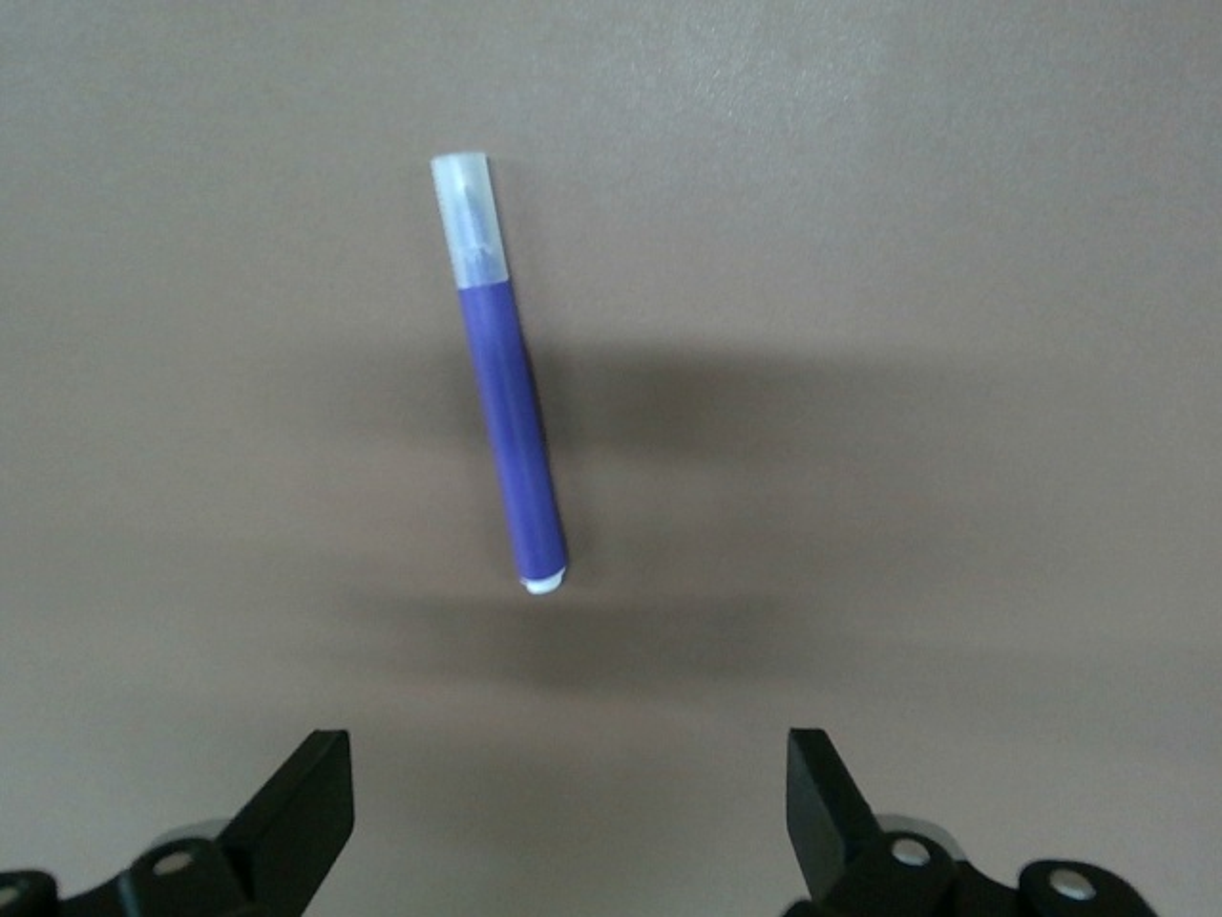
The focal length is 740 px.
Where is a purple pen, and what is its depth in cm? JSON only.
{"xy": [508, 411], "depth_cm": 22.0}
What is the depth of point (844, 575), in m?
0.23
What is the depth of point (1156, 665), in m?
0.23
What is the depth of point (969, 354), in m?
0.21
